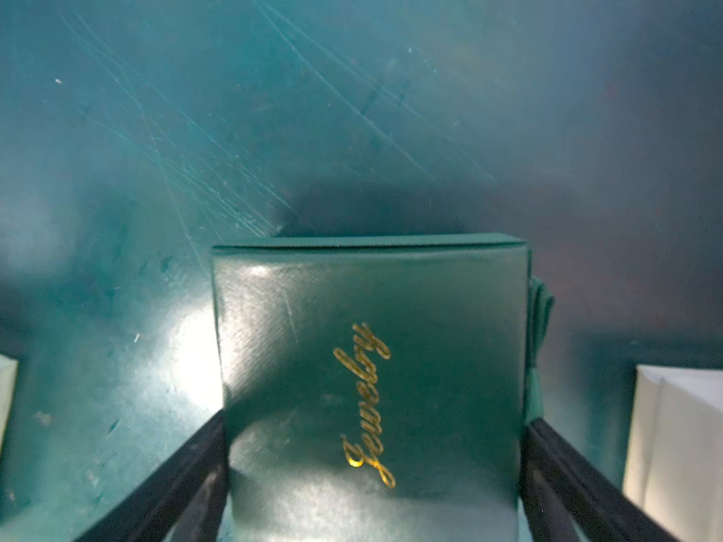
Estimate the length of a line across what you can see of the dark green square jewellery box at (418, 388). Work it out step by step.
Actual size ≈ 8.5 cm
Edge pixels: (224, 393), (537, 386)
Apparent size = √((537 - 224)² + (393 - 386)²) = 313 px
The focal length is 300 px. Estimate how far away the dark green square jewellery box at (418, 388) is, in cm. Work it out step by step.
Depth = focal length × actual size / apparent size = 300 × 8.5 / 313 = 8.1 cm
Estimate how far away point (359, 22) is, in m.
0.104
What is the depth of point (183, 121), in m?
0.110
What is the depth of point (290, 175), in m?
0.111
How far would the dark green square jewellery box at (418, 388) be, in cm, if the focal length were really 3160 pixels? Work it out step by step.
Depth = focal length × actual size / apparent size = 3160 × 8.5 / 313 = 85.8 cm
